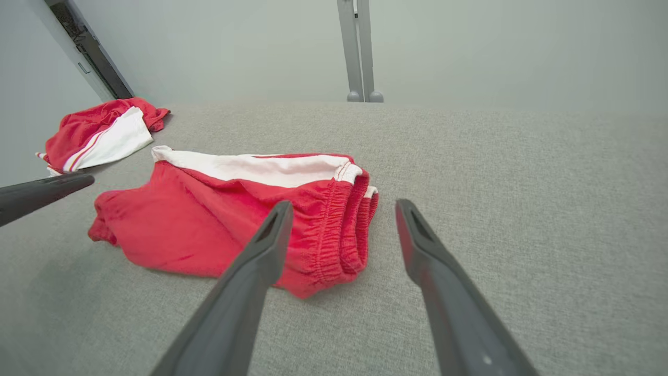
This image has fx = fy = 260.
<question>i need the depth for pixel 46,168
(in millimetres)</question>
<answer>~427 mm</answer>
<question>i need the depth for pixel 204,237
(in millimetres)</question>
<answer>~247 mm</answer>
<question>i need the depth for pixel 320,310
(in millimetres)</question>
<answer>~195 mm</answer>
